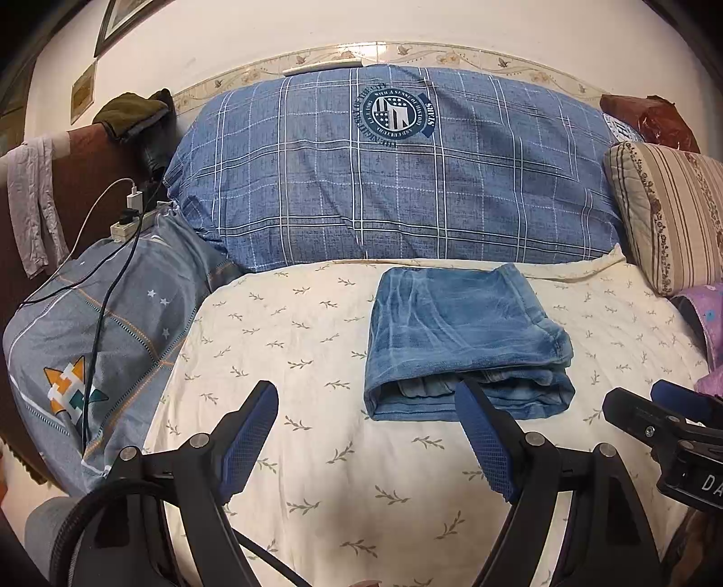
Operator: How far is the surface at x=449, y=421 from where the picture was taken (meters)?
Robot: 0.229
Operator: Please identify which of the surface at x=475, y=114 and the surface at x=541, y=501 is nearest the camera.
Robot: surface at x=541, y=501
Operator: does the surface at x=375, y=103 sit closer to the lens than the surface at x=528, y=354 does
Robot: No.
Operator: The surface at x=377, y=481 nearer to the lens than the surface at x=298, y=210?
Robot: Yes.
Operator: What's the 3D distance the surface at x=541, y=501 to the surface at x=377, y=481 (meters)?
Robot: 0.168
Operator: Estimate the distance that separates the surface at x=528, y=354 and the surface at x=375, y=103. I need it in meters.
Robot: 0.510
